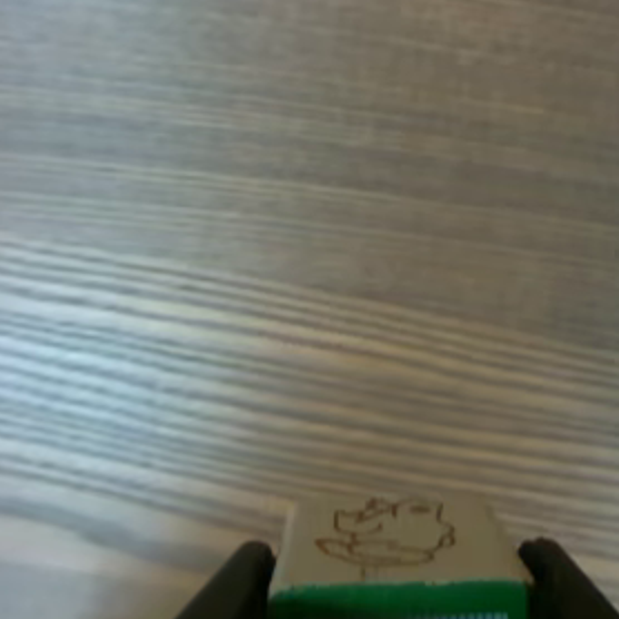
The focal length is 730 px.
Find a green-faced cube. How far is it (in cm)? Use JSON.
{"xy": [397, 600], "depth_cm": 7.8}
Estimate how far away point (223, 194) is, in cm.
24.5
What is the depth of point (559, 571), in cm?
8.2
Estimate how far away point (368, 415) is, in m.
0.278
